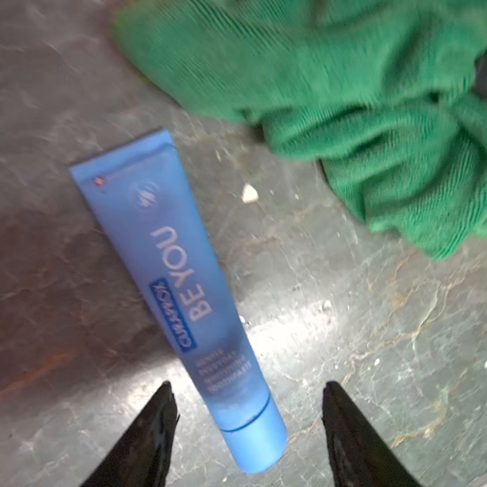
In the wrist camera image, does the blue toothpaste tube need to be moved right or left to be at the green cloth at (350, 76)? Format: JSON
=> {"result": "right"}
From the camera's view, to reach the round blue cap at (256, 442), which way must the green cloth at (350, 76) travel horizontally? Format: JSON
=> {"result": "left"}
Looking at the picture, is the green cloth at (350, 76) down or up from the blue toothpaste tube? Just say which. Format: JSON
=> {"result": "up"}
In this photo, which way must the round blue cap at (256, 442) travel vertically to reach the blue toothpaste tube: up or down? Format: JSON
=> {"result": "up"}
